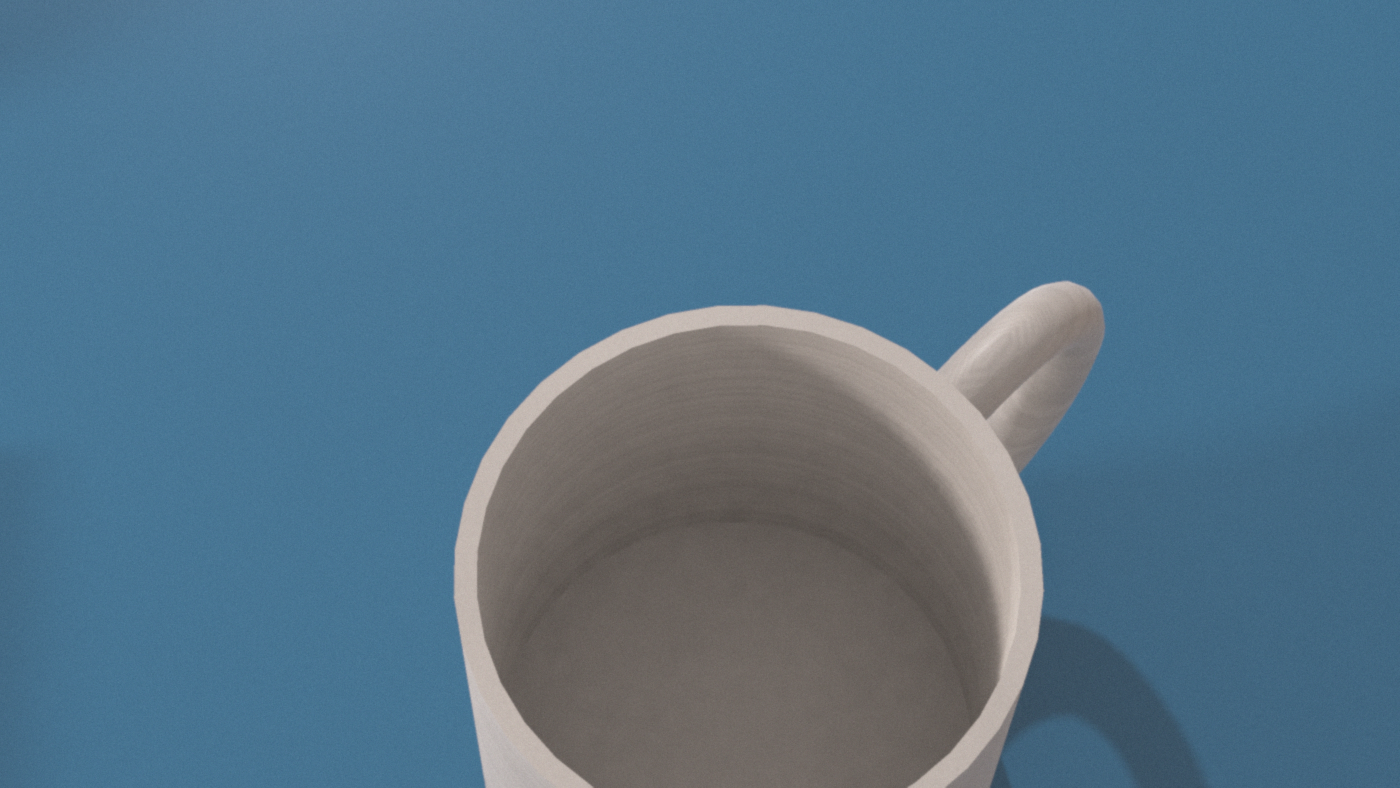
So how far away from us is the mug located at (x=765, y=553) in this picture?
501 millimeters.
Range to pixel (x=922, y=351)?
520 millimeters.
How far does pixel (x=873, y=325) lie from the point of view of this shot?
522 millimeters.
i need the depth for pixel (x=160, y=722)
492 millimeters.
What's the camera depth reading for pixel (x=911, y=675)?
493 millimeters.
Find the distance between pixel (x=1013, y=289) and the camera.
525 millimeters.
